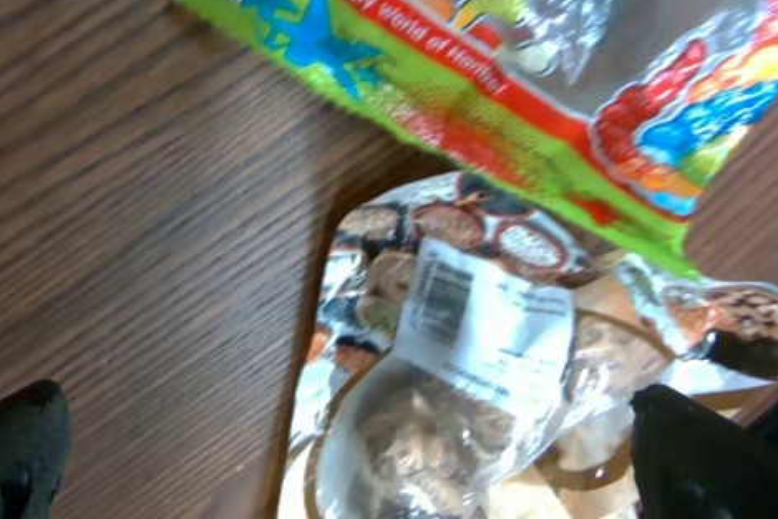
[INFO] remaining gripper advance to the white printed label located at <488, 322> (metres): 0.053
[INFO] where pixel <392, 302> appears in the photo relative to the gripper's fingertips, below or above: above
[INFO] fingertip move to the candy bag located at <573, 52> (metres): right by 0.046; up by 0.056; forward by 0.039
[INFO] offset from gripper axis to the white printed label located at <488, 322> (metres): right by 0.041; down by 0.020
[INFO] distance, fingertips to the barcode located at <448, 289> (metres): 0.067
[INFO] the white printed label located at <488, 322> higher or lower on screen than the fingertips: higher
